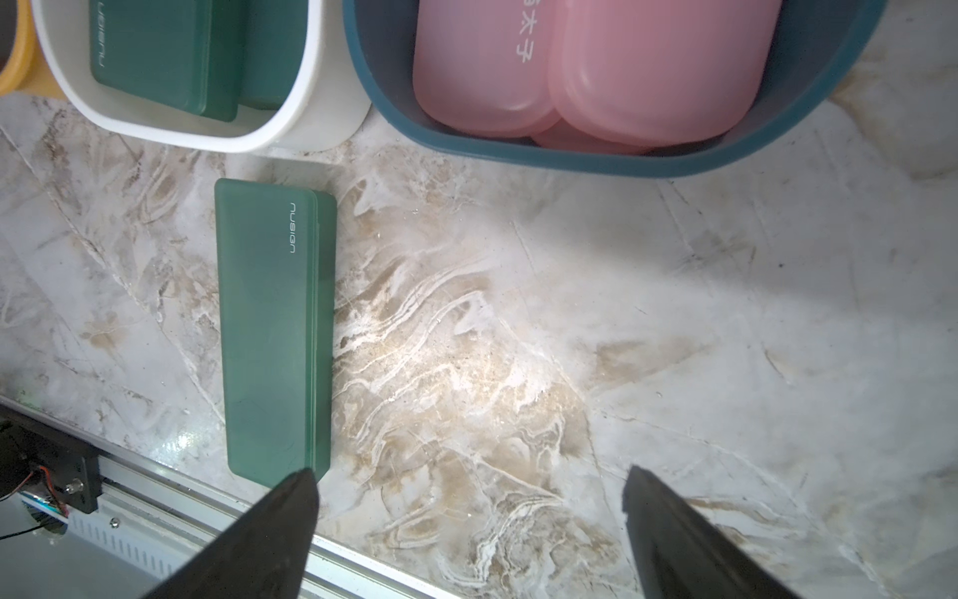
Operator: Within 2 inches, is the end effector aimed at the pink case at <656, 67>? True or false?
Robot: false
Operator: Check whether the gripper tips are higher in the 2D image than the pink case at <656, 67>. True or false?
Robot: false
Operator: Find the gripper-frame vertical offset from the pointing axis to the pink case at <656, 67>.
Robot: up: 4.0 inches
